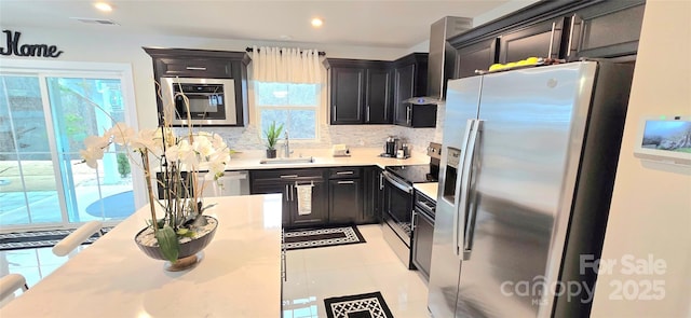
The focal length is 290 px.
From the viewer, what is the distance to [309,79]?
374 cm

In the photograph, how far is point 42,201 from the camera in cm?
365

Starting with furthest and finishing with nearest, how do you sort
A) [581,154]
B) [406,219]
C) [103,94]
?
[103,94]
[406,219]
[581,154]

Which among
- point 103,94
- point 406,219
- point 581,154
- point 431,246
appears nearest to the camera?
point 581,154

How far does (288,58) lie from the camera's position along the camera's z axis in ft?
12.0

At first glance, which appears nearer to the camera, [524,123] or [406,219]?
[524,123]

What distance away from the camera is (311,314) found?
2.13m

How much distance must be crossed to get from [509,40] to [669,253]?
1.49 m

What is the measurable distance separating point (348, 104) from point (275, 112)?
990 mm

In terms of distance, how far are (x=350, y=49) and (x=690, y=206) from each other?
3592mm

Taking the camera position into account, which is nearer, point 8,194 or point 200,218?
point 200,218

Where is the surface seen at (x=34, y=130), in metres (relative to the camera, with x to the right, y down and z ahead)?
(-3.77, -0.34, 3.48)

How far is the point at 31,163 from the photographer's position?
3545 millimetres

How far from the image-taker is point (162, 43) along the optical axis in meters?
3.43

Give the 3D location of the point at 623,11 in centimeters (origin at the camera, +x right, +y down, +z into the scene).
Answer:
(119, -63, 123)

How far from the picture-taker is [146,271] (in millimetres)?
1206

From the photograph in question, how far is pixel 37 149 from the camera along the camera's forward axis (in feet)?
11.6

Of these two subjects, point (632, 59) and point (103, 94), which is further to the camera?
point (103, 94)

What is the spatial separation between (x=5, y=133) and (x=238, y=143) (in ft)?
8.64

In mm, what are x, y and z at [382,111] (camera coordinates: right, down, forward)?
(497, -634, 3842)

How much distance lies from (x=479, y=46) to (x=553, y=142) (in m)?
1.29

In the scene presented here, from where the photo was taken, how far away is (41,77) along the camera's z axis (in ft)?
11.0

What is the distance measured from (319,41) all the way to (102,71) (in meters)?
2.61
